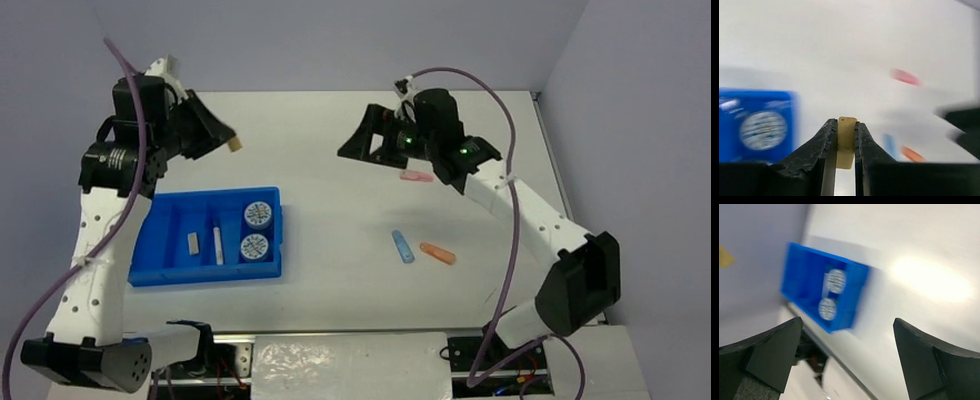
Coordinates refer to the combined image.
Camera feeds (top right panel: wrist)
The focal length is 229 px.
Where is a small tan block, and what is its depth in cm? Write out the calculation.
Position in the image: (847, 146)
Endpoints: (842, 168), (847, 117)
Size in pixels = sqrt((847 - 842)^2 + (168 - 117)^2) = 51 px
Physical size ≈ 3.3 cm
Distance from the camera = focal length * physical size / size in pixels = 229 * 3.3 / 51 = 14.8 cm
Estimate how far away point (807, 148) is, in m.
0.096
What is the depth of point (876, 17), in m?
0.560
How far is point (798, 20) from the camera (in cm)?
46.3
